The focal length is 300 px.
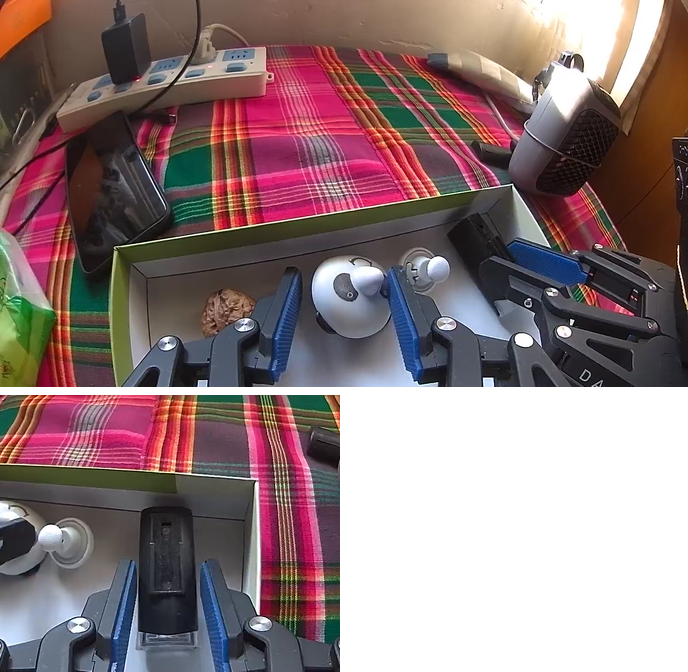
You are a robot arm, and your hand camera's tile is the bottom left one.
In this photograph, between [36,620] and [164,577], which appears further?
[36,620]

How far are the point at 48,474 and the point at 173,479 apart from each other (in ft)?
0.220

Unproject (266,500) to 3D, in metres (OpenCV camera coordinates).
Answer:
(0.056, -0.018, 0.165)

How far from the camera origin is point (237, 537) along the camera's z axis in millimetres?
151

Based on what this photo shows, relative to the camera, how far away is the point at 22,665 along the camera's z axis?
0.222 ft

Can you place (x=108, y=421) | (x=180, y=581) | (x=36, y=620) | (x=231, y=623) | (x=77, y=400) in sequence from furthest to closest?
1. (x=77, y=400)
2. (x=108, y=421)
3. (x=36, y=620)
4. (x=180, y=581)
5. (x=231, y=623)

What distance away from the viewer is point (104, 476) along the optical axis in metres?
0.139

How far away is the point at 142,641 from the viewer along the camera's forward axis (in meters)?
0.118

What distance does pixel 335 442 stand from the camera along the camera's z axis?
17.0cm

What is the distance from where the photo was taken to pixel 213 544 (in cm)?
15.0

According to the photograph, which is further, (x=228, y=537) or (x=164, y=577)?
(x=228, y=537)

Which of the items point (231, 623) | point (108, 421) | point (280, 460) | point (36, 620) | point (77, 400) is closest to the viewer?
point (231, 623)

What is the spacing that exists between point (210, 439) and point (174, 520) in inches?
3.21

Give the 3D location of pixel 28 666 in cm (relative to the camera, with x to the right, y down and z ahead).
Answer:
(-3.7, 3.7, 6.8)

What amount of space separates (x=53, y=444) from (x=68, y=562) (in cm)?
10.3

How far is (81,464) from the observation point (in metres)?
0.186

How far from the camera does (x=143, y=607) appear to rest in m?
0.118

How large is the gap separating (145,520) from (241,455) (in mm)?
83

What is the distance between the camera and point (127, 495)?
150mm

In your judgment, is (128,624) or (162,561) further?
(162,561)

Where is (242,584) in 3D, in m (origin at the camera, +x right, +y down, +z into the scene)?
(0.035, 0.025, 0.139)

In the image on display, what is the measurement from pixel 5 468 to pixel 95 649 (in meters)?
0.121

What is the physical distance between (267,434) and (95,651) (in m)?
0.174
